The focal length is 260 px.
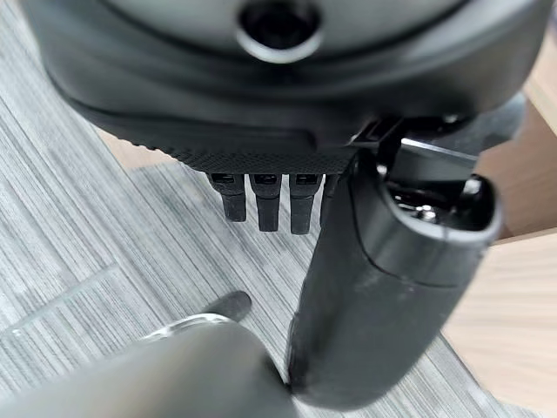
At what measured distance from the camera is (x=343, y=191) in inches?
2.48

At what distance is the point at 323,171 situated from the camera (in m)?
0.089

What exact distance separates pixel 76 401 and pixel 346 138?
0.354ft

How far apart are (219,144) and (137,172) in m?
0.577

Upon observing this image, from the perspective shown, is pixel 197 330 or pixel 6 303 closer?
pixel 197 330

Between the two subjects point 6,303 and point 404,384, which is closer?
point 6,303

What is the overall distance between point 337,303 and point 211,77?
0.189 ft

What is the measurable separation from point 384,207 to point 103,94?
0.060 meters

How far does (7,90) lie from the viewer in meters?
0.525

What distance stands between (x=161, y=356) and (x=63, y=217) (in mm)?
568

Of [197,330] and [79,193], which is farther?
[79,193]

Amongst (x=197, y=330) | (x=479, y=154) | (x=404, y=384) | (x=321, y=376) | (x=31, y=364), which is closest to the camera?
(x=479, y=154)

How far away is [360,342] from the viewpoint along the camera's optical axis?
70 mm

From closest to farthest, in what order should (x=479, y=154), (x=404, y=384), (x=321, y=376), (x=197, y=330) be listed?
(x=479, y=154) < (x=321, y=376) < (x=197, y=330) < (x=404, y=384)

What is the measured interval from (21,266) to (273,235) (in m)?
0.470

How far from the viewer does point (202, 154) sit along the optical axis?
7.6cm

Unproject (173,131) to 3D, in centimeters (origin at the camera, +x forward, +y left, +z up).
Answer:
(6.1, 2.7, 2.0)

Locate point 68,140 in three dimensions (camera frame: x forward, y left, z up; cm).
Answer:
(53.4, 45.1, 16.0)

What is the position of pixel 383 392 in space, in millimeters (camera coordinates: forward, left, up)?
(83, -29, -54)

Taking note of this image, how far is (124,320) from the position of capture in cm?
49.8

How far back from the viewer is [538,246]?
0.355 m

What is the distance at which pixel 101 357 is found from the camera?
0.478 m

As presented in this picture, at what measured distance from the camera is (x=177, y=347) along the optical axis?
9.9 centimetres
